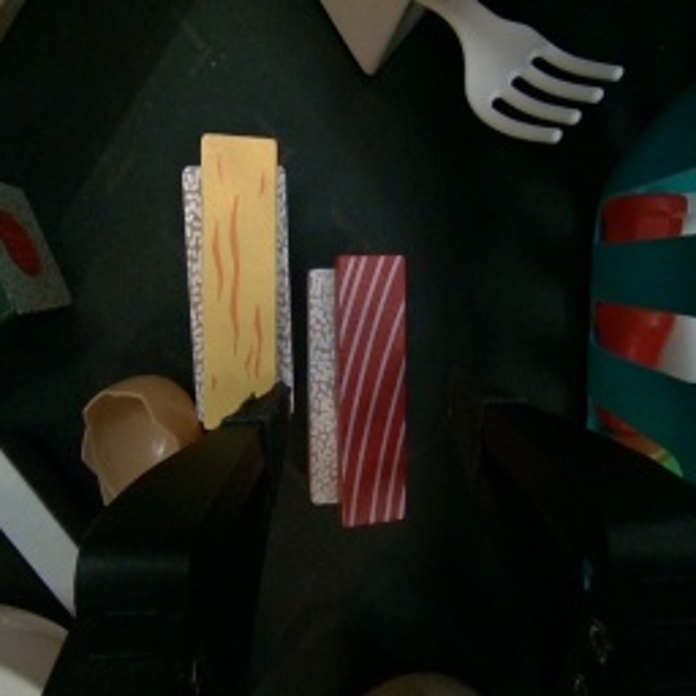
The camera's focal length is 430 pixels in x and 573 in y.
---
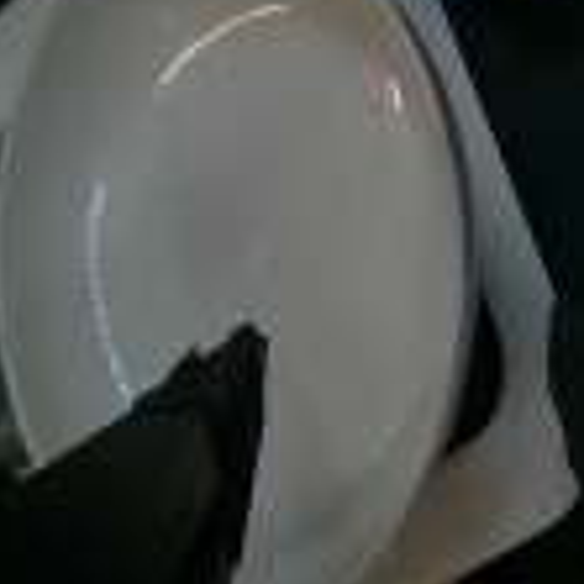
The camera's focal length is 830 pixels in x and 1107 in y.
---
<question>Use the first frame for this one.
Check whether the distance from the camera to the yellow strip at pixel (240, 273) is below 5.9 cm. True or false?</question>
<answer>False.</answer>
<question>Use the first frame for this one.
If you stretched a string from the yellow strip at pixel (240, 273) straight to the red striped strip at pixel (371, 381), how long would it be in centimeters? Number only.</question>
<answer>5</answer>
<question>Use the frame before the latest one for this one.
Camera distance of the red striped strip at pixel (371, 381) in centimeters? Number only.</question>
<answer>16</answer>
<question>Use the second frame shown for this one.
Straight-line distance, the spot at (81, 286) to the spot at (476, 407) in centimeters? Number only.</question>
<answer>10</answer>
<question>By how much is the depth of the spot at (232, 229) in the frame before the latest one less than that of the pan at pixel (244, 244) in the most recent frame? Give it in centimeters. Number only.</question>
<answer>6</answer>
